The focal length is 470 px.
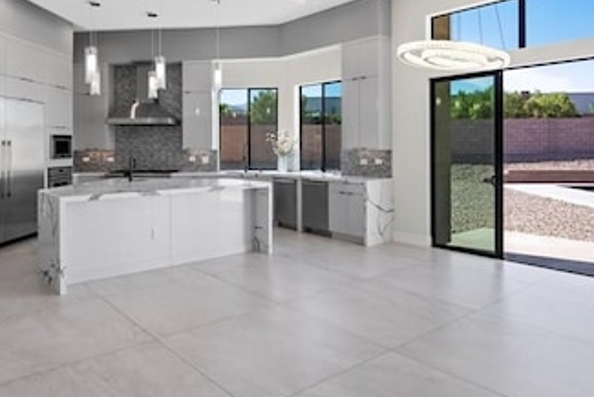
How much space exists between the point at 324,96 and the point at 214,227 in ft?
11.9

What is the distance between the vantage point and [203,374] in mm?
2905

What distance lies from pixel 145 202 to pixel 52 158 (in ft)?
8.40

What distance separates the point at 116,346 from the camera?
10.6 ft

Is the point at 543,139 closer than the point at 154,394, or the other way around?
the point at 154,394

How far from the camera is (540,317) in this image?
400 centimetres

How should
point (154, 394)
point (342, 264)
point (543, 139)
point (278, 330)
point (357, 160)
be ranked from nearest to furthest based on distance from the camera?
point (154, 394), point (278, 330), point (342, 264), point (357, 160), point (543, 139)

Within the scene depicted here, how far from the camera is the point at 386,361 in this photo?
3156 mm

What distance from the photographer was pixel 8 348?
10.3 ft

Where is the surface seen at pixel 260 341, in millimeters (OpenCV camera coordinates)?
(-276, 961, 3395)

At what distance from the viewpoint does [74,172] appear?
7.56 meters

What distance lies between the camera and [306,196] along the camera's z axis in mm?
7365

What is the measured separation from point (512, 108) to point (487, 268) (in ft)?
6.31

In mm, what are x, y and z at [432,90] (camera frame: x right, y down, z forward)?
(1755, -1461, 6150)

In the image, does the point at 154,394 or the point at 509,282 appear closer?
the point at 154,394

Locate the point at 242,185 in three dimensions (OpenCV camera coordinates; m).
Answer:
(-0.70, -0.19, 5.66)

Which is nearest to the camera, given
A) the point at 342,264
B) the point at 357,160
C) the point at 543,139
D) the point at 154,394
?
the point at 154,394

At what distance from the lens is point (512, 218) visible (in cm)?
763

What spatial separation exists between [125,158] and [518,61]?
6.29m

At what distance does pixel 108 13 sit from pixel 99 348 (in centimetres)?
469

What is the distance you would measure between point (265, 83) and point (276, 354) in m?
6.21

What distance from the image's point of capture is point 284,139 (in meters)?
8.10

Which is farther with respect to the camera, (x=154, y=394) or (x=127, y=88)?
(x=127, y=88)
